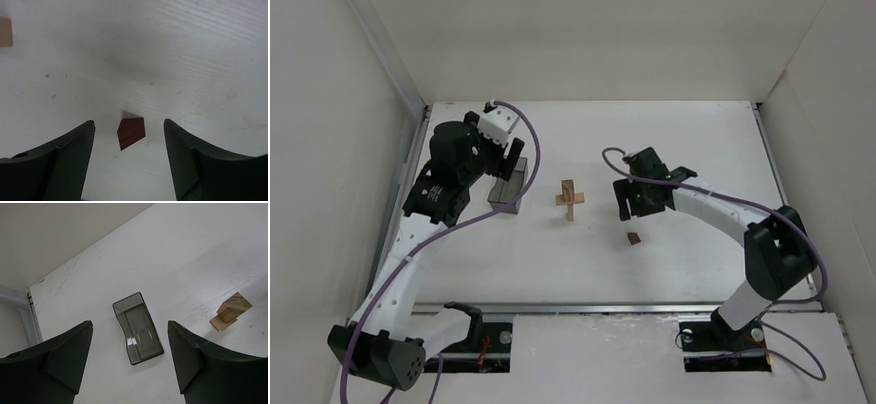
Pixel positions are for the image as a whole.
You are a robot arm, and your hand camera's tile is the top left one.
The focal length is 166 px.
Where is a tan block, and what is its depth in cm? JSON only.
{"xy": [5, 32], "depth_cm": 17.7}
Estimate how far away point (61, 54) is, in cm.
19.0
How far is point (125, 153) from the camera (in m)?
0.24
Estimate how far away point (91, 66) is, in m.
0.19
